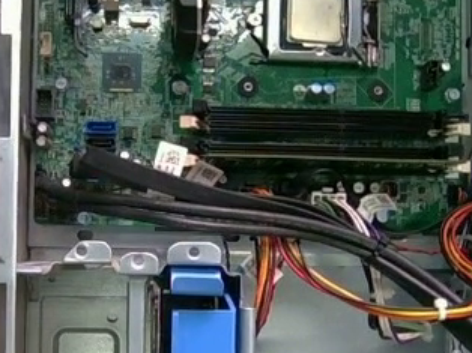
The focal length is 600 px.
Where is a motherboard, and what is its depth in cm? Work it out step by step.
Position in the image: (250, 27)
Edges: (35, 47), (462, 50)
Apparent size = sqrt((462 - 35)**2 + (50 - 47)**2) = 427 px
Physical size ~ 24.4 cm
Distance from the camera = focal length * physical size / apparent size = 600 * 24.4 / 427 = 34.3 cm
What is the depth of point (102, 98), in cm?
33.1
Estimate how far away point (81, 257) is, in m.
0.189
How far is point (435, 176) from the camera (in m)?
0.336
